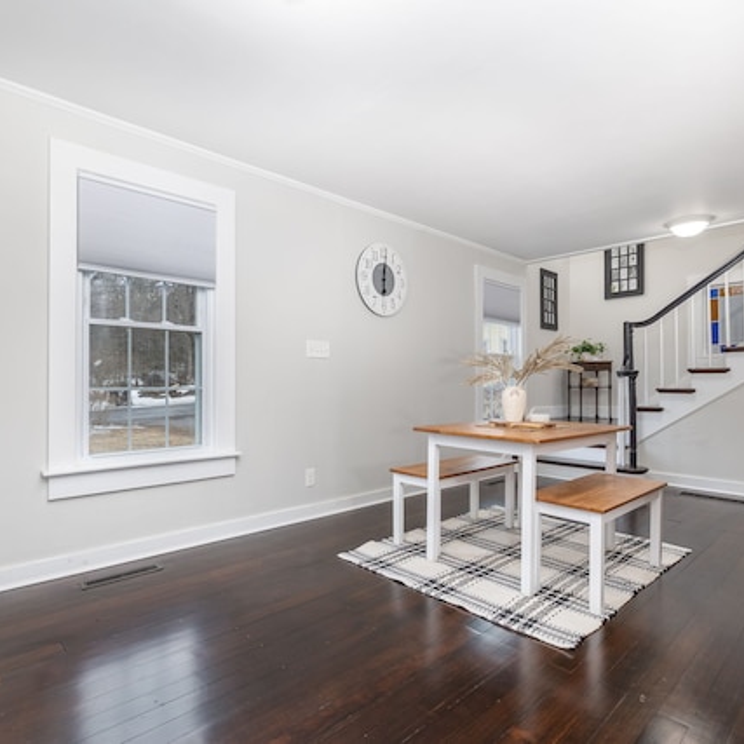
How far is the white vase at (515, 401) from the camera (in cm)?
303.7
